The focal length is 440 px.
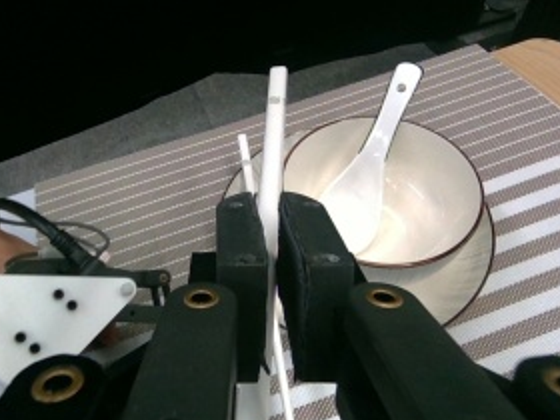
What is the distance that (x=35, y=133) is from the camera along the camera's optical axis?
115.0 cm

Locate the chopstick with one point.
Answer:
[273,133]

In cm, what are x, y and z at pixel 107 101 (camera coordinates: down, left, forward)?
(-30.5, 48.3, 116.3)

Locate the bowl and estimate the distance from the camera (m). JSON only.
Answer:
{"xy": [411, 199], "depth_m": 0.303}

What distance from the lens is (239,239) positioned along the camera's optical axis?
0.278 ft

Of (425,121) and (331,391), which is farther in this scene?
(425,121)

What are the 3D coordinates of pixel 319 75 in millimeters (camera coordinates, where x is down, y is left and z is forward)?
(-406, -114, 1321)

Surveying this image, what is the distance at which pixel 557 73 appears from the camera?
448 mm

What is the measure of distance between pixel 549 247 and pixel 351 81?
3.457ft

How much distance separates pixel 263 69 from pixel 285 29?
0.416 ft

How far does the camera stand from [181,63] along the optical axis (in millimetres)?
1144

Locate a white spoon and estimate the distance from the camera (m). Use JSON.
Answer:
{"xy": [369, 171], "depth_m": 0.297}

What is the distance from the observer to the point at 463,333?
284mm

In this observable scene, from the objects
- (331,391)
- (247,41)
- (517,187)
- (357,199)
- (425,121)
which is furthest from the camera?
(247,41)

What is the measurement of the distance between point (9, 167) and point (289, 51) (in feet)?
2.973

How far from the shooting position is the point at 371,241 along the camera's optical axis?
0.963 feet

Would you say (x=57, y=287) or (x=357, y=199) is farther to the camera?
(x=357, y=199)

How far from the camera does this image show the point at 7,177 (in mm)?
1215

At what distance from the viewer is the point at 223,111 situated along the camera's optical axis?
1.281 m

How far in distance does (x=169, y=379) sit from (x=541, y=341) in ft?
0.943
